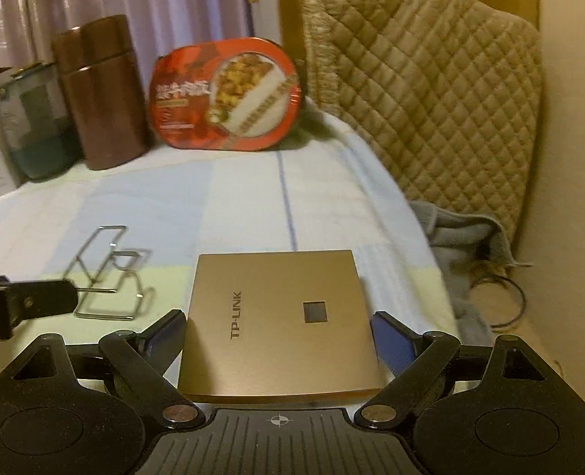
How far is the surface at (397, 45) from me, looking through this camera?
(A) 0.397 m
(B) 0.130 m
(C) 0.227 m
A
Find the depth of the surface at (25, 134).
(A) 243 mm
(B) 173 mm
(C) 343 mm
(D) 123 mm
C
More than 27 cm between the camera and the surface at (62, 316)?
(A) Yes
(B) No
B
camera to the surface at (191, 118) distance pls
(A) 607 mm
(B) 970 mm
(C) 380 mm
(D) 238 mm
C
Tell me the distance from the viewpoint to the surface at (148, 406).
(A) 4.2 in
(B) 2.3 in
B
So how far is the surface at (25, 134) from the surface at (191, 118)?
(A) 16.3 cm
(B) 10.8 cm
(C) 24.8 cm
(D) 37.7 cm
C
